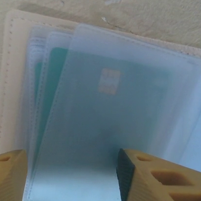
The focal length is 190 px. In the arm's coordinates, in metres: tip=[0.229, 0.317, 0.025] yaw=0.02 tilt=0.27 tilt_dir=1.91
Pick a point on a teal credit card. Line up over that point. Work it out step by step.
Teal credit card: pixel (112, 105)
Spot straight below the gripper: (74, 154)
Offset right in the picture ≈ 0.018 m
Offset up in the picture ≈ 0.026 m
Picture right, in the arm's axes = (cos(yaw), sin(yaw)) = (cos(0.02), sin(0.02)) = (1.000, 0.020)
Picture up, in the arm's axes = (-sin(yaw), cos(yaw)) = (-0.020, 1.000)
Move = offset right · picture right + offset up · picture up = 0.018 · (1.000, 0.020) + 0.026 · (-0.020, 1.000) = (0.017, 0.026) m
Target = tip + move = (0.229, 0.317) + (0.017, 0.026) = (0.246, 0.343) m
Length of the move = √(0.017² + 0.026²) = 0.031 m
Lined up already (within 0.02 m)? 0.031 ≥ 0.02, so no
